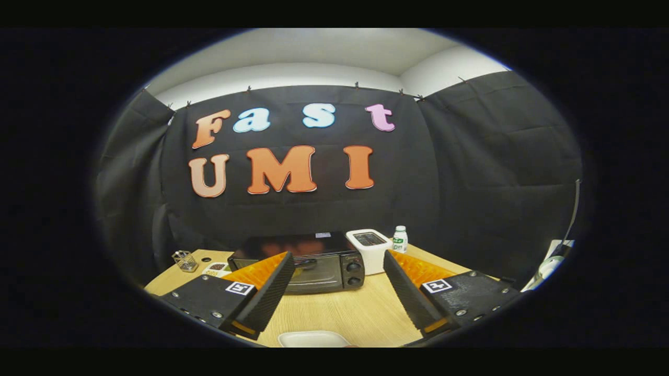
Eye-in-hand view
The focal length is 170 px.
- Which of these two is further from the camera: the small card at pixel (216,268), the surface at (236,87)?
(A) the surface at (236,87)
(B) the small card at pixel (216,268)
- A
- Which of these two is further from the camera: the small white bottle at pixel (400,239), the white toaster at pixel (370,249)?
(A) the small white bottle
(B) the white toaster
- A
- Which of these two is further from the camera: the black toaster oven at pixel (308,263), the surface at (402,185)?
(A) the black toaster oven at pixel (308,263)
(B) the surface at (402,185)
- B
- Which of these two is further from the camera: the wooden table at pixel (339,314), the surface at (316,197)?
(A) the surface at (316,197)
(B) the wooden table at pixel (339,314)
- A
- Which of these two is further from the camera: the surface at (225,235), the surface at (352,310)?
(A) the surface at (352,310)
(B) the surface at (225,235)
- B
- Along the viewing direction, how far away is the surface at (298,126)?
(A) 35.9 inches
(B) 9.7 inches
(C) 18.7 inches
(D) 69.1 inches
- A
